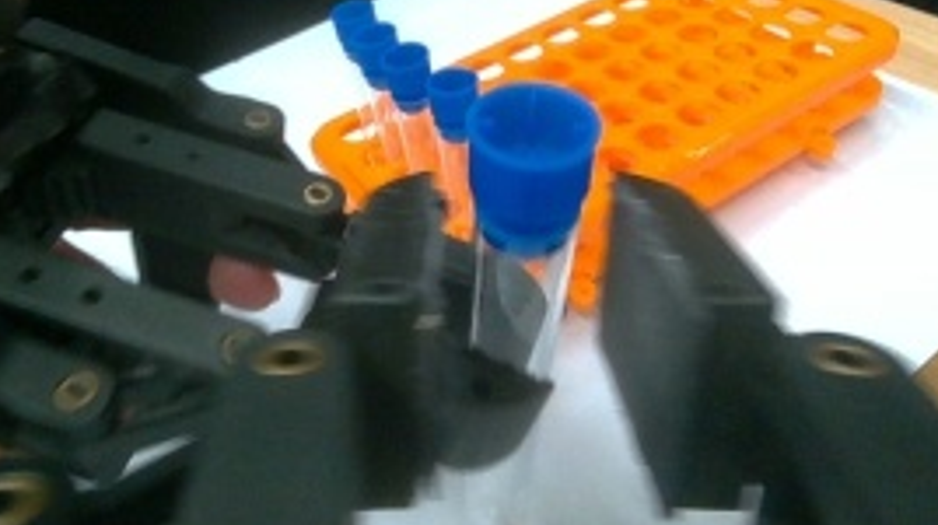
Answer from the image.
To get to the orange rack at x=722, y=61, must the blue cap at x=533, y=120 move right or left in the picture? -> Right.
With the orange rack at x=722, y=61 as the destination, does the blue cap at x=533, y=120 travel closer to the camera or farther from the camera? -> Farther.
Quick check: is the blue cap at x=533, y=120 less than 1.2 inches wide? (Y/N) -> Y.
